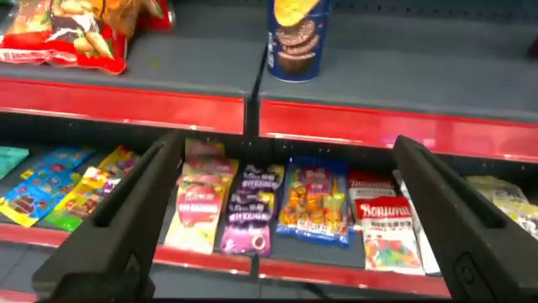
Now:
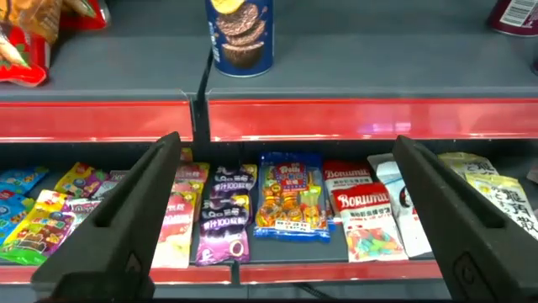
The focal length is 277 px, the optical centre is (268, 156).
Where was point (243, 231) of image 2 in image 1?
[266, 227]
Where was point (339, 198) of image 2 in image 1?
[361, 206]
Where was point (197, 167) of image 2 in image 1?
[227, 163]
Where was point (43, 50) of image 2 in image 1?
[123, 44]
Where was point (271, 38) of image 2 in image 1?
[321, 50]
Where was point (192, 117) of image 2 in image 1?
[245, 113]
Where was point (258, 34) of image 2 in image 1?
[311, 46]
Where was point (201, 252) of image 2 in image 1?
[225, 242]
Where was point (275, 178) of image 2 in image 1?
[301, 180]
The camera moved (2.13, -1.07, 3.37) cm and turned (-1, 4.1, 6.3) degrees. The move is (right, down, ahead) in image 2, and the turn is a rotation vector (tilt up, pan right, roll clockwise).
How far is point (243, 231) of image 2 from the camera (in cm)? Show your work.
Same point in image 1: (266, 227)
Lens distortion: small
Corrected for the turn = (266, 227) rotated by (1, -4.1, -6.3) degrees = (254, 223)
Shift in x = 254 - 243 = 11 px
Pixels from centre = 254 - 268 = -14 px
Depth = (focal length * move right - pixels from centre * move ahead) / shift = (277 * 2.13 - (-14) * 3.37) / 11 = (590.01 - (-47.18)) / 11 = 637.19 / 11 = 57.9 cm
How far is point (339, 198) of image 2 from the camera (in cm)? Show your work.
Same point in image 1: (361, 206)
Lens distortion: small
Corrected for the turn = (361, 206) rotated by (1, -4.1, -6.3) degrees = (344, 191)
Shift in y = 191 - 198 = -7 px, too small to triangulate
Depth ~ 62.6 cm
